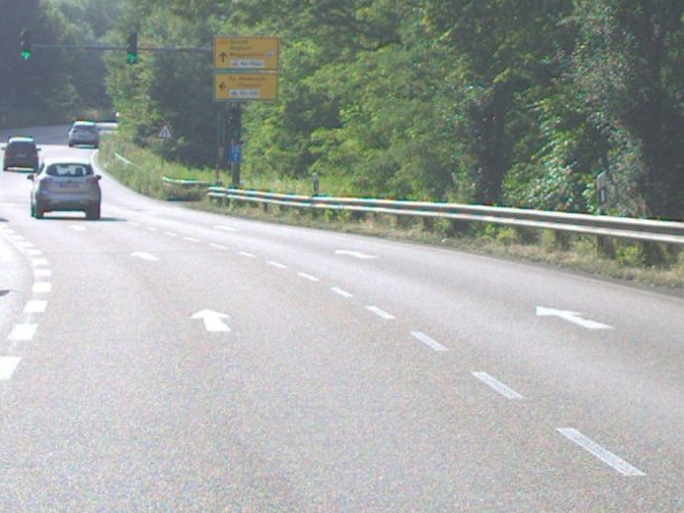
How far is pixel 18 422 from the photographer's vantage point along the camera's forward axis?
21.0 meters

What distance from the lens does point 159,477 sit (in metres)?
17.4

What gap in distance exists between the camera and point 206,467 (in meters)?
18.1

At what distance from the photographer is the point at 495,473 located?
1760cm

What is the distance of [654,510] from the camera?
620 inches

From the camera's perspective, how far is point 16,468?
58.9 ft

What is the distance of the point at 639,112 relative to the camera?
60504mm

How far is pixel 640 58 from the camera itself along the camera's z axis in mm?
60902

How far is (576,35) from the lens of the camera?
67.7 m
